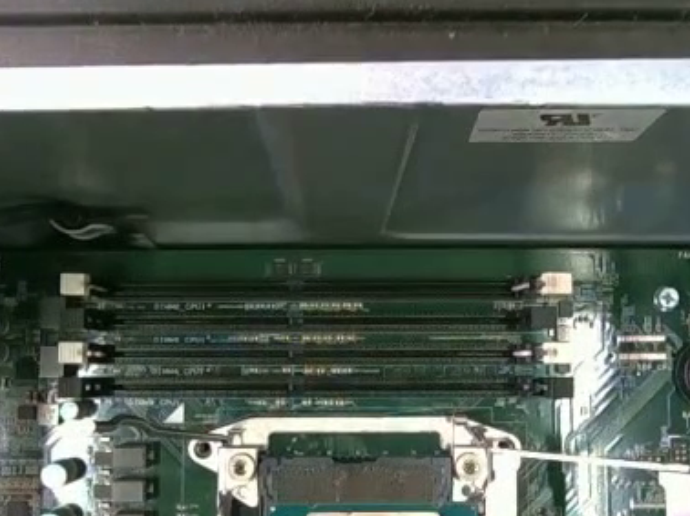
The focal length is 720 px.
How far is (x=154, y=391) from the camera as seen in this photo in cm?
22.3

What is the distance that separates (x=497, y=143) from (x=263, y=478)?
0.433 ft

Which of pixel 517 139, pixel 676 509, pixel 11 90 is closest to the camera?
pixel 11 90

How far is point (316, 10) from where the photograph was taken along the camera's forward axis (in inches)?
3.29

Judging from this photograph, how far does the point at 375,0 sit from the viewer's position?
0.273 feet

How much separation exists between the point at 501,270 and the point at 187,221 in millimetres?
97

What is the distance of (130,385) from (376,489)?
83 millimetres

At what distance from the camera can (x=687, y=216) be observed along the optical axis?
0.198m

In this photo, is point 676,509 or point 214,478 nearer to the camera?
point 676,509

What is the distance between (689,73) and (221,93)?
0.173 ft

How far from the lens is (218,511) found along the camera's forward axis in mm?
216

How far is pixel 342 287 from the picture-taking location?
0.746ft

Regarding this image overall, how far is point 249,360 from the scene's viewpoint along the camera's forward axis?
0.734 feet

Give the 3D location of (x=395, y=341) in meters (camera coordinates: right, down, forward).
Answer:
(0.016, 0.026, 0.225)

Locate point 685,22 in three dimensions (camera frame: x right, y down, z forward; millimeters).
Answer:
(38, -26, 84)

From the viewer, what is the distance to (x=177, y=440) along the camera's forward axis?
22.1cm

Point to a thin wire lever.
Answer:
(623, 464)

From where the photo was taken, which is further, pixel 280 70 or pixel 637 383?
pixel 637 383
